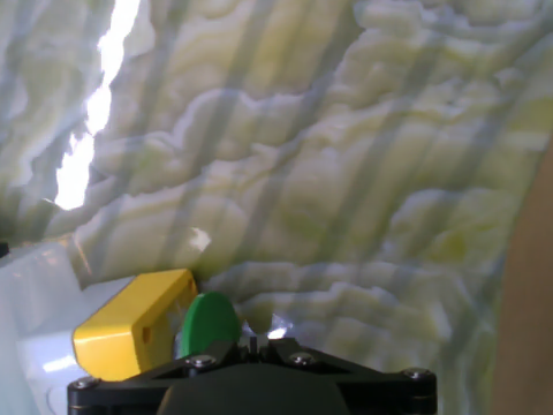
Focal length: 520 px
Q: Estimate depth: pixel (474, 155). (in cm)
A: 25 centimetres.
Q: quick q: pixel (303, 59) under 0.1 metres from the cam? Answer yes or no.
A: No.
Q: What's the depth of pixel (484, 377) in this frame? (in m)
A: 0.28 metres.
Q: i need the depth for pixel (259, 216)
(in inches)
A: 11 inches.
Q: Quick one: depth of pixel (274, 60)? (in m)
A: 0.25 metres.
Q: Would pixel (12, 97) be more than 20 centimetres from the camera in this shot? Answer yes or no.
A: Yes.
